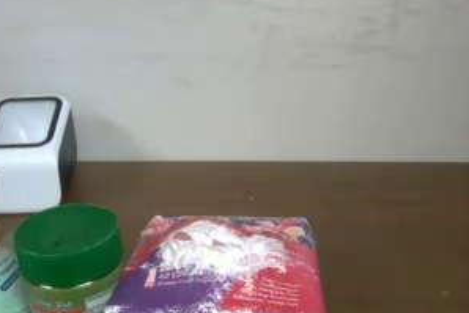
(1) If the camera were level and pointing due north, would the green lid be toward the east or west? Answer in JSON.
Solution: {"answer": "west"}
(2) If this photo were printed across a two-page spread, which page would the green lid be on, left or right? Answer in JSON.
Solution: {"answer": "left"}
